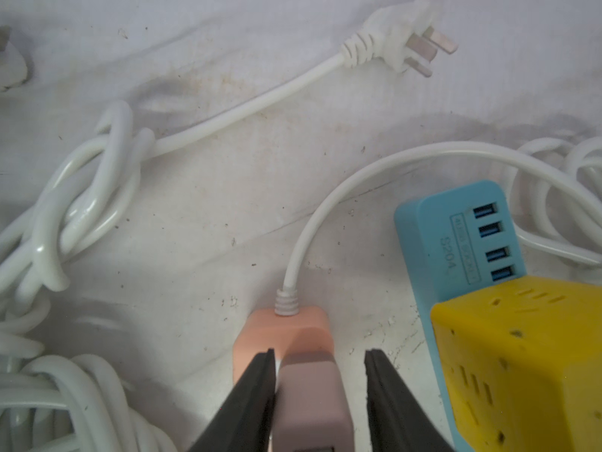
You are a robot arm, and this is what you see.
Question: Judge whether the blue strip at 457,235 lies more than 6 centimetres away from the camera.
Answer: yep

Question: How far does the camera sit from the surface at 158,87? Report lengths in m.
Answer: around 0.160 metres

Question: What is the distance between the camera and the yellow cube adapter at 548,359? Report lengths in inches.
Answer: around 2.7 inches

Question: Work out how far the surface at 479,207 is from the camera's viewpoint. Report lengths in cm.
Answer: around 12.8 centimetres

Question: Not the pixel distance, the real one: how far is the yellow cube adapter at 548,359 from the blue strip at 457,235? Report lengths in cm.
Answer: around 6.7 centimetres

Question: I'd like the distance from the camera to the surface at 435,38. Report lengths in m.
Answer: around 0.153 metres

